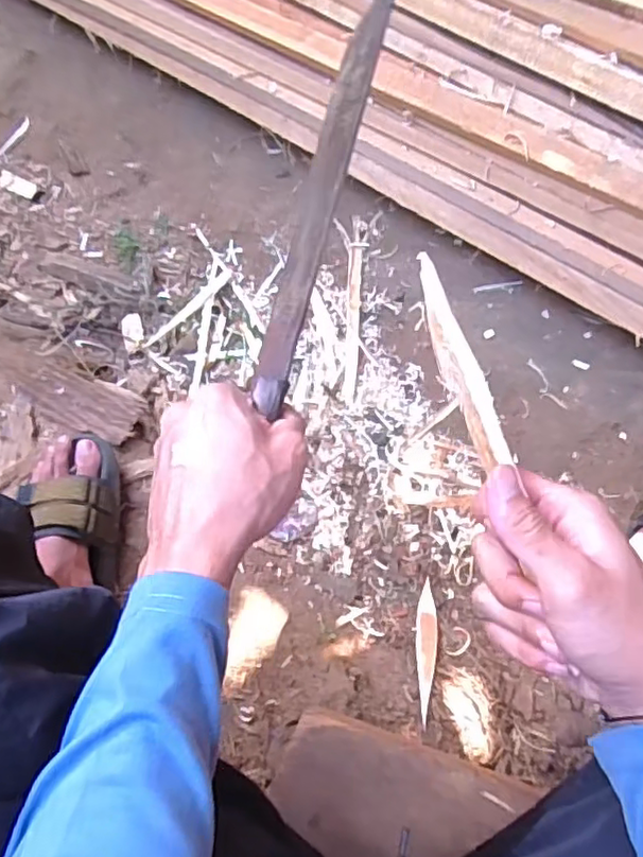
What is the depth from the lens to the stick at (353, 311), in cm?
87.5
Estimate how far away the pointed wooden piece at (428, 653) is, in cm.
76.8
